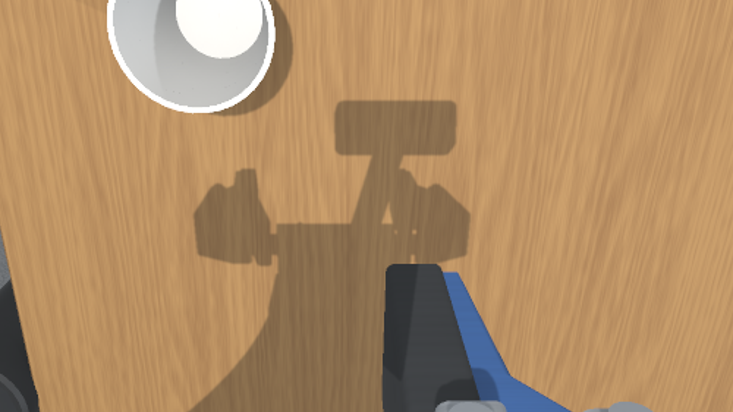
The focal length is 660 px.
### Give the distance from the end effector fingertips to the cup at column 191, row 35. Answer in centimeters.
around 33.3 cm

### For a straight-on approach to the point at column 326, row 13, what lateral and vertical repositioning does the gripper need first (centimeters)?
2.2 cm to the right; 0.3 cm up

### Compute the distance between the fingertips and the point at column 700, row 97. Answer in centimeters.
around 41.3 cm

